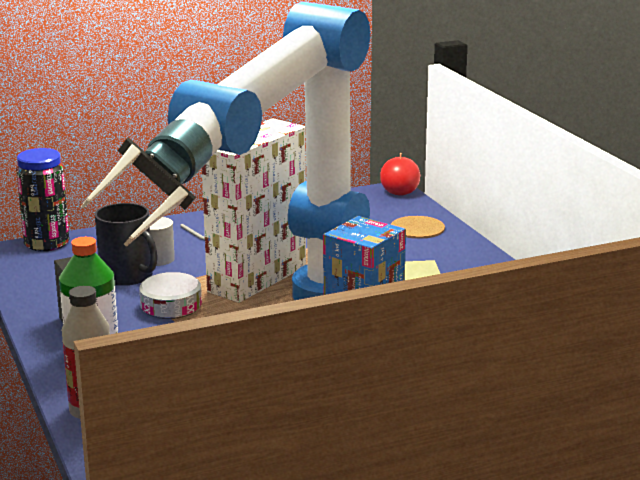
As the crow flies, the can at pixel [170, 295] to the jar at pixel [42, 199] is thirty-one centimetres.
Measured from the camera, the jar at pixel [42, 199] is one hundred ninety-two centimetres away.
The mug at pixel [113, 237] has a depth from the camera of one hundred eighty-one centimetres.
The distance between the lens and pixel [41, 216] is one hundred ninety-three centimetres.
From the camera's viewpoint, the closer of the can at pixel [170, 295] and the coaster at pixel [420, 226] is the can.
